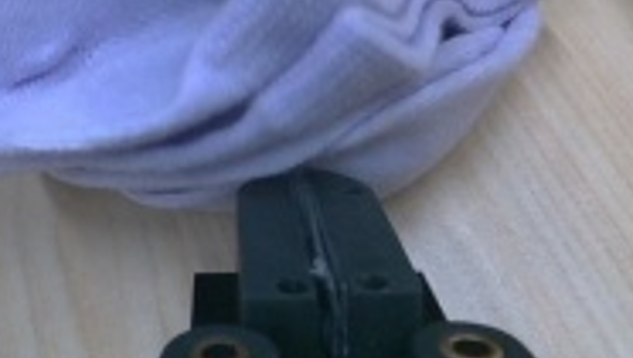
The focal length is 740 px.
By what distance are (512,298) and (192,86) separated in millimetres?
58

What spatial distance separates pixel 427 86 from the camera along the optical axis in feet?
0.32

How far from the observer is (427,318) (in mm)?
77

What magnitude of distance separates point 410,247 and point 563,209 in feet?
0.08

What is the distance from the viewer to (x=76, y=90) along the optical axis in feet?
0.34

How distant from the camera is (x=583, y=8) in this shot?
140mm

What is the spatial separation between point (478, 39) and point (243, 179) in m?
0.04

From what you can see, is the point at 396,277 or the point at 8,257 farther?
the point at 8,257

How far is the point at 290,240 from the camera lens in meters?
0.08

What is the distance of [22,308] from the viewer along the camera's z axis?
0.11 meters

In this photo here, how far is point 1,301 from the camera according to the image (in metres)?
0.11

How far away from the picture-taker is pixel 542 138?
0.13 meters

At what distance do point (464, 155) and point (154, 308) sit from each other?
56 millimetres

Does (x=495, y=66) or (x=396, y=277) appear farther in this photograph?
(x=495, y=66)

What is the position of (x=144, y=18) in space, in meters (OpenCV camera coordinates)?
(-0.027, -0.025, 0.114)

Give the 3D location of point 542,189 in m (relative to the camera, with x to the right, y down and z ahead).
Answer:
(0.036, 0.002, 0.122)

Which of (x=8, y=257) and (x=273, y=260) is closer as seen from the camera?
(x=273, y=260)

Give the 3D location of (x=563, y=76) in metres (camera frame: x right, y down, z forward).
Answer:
(0.042, -0.017, 0.133)

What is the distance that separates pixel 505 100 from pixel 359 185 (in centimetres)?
5.0

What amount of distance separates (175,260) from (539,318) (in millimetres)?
55

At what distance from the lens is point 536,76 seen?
133mm
